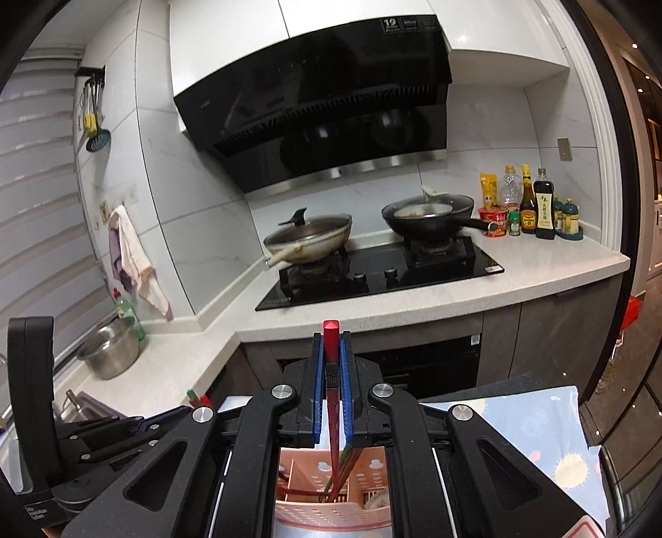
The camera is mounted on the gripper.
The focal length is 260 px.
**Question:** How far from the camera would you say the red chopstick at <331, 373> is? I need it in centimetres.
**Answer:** 11.5 cm

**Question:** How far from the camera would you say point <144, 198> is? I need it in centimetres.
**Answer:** 58.0 cm

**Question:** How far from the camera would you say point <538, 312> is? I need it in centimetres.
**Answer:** 53.5 cm

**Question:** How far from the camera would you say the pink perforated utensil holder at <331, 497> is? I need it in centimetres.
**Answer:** 22.0 cm

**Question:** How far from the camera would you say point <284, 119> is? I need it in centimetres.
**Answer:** 73.3 cm

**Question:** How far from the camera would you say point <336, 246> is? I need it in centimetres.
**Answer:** 82.7 cm

